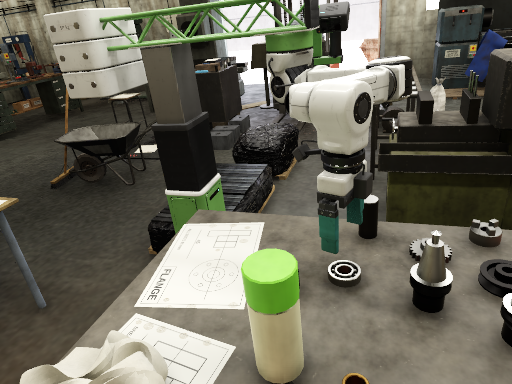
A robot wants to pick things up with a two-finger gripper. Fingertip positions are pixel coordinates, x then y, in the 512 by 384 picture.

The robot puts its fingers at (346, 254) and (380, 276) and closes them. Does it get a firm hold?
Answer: No

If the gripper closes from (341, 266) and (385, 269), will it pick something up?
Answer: No

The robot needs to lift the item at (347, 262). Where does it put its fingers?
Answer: [[322, 274], [367, 277]]

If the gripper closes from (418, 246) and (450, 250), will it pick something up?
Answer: Yes

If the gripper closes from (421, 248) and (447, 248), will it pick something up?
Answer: Yes

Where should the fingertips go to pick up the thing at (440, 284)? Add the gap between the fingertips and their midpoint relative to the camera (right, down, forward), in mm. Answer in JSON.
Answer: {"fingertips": [[417, 246], [451, 252]], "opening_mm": 46, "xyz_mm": [274, 88, 557]}

